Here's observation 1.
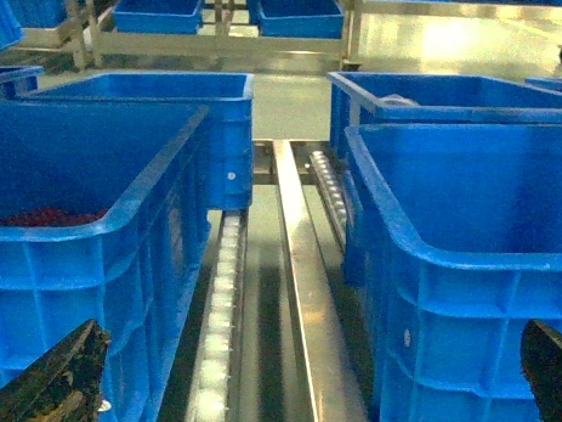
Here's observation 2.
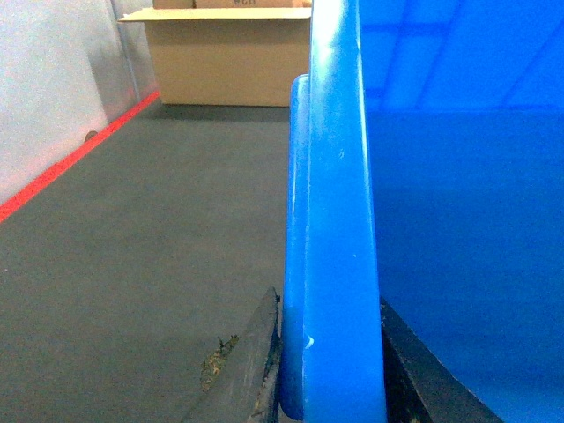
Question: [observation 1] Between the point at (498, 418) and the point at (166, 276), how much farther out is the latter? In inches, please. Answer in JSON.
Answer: {"answer_in": 5.2}

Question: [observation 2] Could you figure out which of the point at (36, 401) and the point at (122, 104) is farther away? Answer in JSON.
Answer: {"answer": "point at (122, 104)"}

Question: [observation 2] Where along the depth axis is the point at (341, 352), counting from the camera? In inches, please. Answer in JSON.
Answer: {"answer_in": 2.6}

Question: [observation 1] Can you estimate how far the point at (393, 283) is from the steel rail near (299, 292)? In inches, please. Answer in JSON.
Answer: {"answer_in": 9.5}

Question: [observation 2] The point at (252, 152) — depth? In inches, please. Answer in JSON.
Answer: {"answer_in": 31.6}

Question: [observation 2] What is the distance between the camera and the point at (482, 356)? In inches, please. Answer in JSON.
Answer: {"answer_in": 8.7}

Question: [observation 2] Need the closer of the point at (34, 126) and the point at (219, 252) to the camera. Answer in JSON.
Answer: {"answer": "point at (219, 252)"}

